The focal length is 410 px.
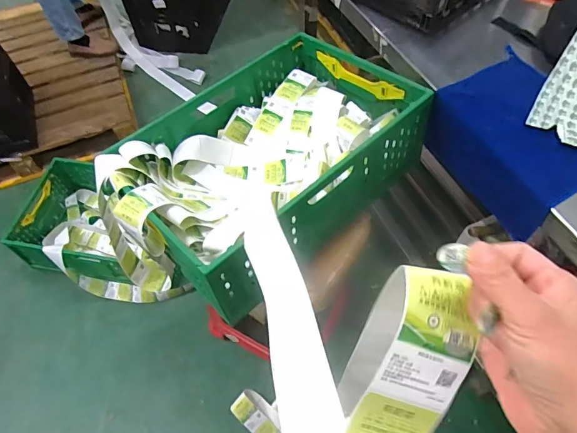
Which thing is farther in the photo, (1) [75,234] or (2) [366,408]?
(1) [75,234]

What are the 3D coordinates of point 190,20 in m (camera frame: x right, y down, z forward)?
(-0.559, -1.108, 2.326)

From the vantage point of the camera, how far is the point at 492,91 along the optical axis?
0.862 metres

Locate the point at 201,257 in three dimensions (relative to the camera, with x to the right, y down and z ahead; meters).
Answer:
(-0.180, 0.084, 0.845)

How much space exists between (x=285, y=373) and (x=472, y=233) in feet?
2.906

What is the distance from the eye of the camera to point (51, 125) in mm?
2071

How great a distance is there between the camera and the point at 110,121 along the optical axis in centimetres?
211.9

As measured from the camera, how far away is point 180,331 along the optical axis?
1567mm

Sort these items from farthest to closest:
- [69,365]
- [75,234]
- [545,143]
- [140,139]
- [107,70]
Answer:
[107,70] > [75,234] > [69,365] > [140,139] > [545,143]

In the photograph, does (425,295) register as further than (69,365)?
No

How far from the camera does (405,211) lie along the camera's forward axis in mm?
1511

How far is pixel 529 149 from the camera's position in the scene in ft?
2.555

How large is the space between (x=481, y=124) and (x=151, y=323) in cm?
132.8

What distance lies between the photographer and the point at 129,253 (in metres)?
1.038

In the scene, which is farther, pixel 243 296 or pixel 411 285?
pixel 243 296

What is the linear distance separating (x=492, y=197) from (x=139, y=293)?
4.303 feet

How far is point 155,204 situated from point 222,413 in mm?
994

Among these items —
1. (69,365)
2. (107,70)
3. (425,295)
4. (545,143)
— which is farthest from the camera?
(107,70)

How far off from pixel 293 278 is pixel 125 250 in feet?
2.018

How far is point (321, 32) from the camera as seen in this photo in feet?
7.622

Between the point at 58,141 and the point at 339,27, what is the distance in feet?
5.022

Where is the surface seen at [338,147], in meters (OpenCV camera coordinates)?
(0.108, -0.149, 0.905)

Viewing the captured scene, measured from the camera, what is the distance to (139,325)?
159.6 cm
